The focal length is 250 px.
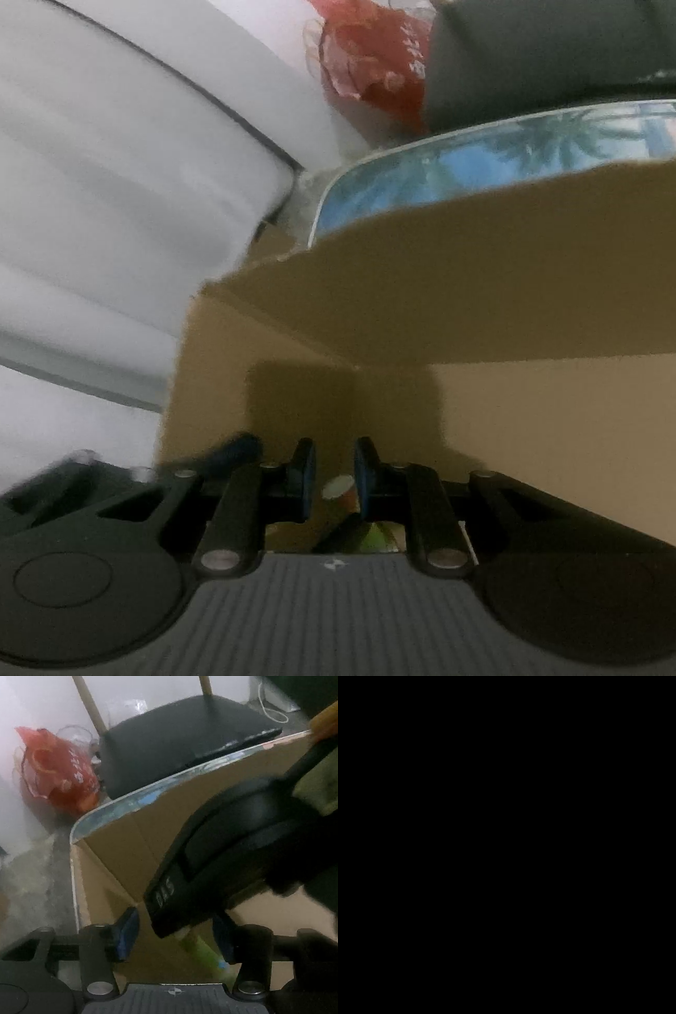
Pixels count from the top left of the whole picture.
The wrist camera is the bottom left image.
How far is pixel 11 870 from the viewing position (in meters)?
1.027

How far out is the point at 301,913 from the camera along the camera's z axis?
213 mm

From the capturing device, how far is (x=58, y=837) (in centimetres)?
106.7

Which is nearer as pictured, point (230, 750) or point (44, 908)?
point (230, 750)

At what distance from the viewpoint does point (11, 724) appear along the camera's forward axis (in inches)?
36.09

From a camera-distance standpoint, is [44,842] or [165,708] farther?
[44,842]

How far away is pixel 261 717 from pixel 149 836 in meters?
0.473

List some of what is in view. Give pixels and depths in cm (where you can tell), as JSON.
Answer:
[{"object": "open cardboard box", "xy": [121, 851], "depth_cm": 21.3}, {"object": "red plastic bag", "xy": [56, 773], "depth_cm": 84.2}, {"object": "black-seated wooden chair", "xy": [175, 725], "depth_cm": 58.4}, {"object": "green glue stick", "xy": [204, 952]}]

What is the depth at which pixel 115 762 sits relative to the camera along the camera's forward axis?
0.555 metres

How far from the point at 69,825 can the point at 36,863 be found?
230 millimetres

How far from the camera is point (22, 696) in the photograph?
103.0 cm

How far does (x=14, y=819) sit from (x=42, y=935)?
1.092 meters

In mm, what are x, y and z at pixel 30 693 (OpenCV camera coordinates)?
(-743, -817, 1040)

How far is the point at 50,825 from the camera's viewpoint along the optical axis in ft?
3.485

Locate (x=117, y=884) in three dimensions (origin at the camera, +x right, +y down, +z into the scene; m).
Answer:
(-0.047, 0.036, 0.228)

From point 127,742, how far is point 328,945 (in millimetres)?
630

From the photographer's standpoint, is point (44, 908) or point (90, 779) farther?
point (90, 779)

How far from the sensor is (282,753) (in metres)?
0.197
